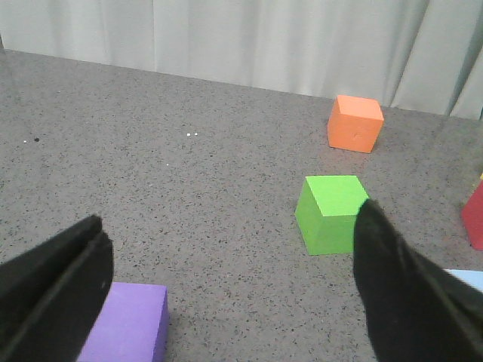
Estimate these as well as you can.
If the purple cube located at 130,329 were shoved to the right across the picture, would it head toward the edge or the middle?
the middle

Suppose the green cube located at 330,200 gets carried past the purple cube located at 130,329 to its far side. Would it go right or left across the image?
left

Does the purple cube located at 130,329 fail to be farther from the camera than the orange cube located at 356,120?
yes

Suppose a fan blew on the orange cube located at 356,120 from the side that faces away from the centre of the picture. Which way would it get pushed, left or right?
left

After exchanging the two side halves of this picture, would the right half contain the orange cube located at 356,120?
no

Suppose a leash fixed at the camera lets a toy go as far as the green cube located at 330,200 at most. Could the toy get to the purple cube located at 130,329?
yes

